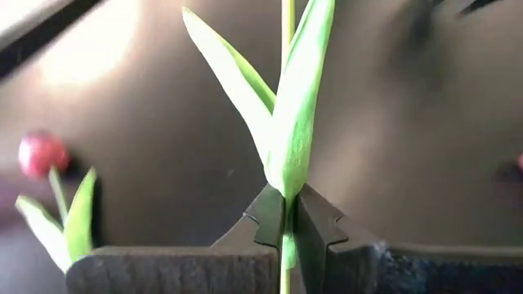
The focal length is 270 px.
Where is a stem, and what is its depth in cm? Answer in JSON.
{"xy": [53, 172], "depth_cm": 23.4}
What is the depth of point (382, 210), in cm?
22.7
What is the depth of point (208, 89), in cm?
27.5
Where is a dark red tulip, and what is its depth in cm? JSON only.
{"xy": [42, 151], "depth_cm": 22.7}
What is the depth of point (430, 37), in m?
0.301
